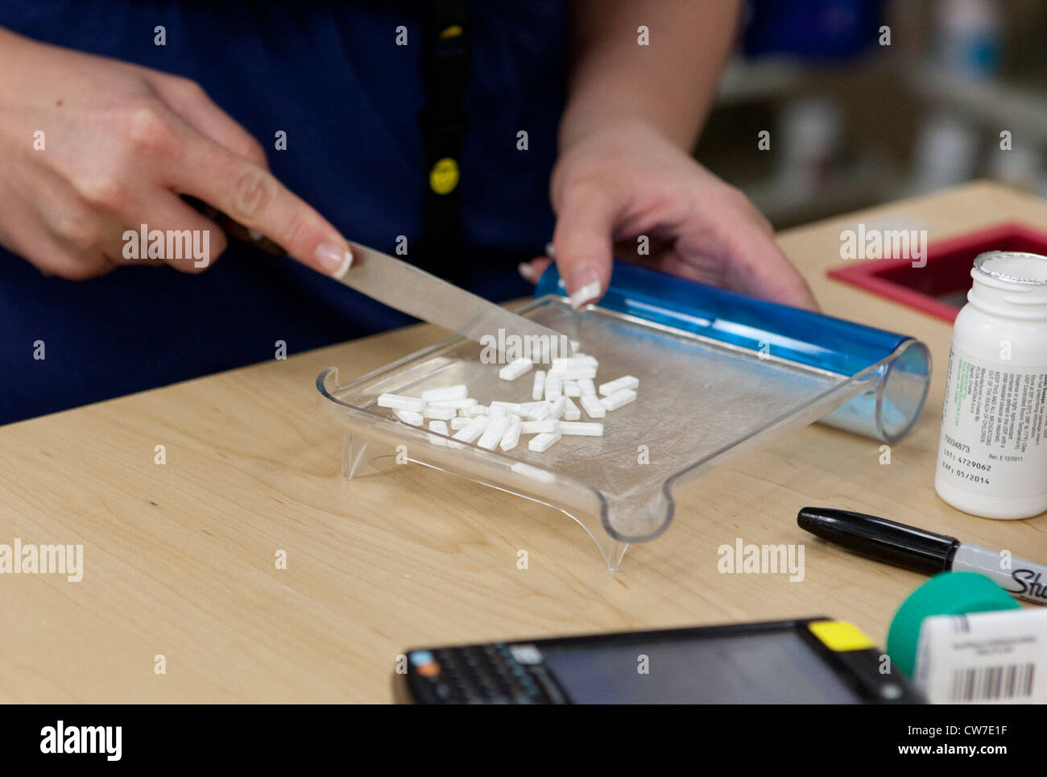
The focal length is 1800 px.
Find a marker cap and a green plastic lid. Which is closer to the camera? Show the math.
Marker cap: at (882, 538), depth ≈ 54.0 cm
Green plastic lid: at (941, 603), depth ≈ 47.4 cm
Comparison: 47.4 < 54.0
Closer to the camera: green plastic lid
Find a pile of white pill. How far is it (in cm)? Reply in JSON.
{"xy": [519, 415], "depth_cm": 58.3}
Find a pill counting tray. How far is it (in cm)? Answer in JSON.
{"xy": [672, 410], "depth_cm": 59.1}
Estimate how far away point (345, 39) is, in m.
0.708
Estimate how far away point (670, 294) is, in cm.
66.5
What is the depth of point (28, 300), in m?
0.700
